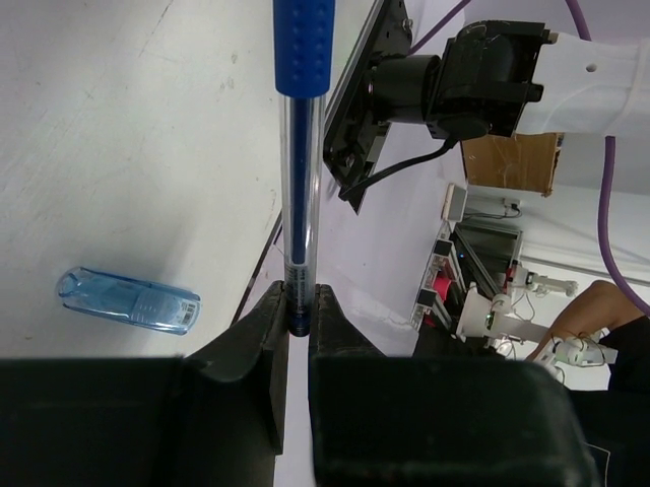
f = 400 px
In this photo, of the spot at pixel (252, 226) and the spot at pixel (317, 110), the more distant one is the spot at pixel (252, 226).
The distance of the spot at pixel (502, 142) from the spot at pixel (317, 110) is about 29.3 in.
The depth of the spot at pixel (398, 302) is 26.3 in.
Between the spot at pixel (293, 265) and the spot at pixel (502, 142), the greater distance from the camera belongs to the spot at pixel (502, 142).
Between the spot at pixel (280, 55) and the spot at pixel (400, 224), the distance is 20.9 in.
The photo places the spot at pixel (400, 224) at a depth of 23.2 in.
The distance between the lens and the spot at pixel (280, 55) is 2.9 in.
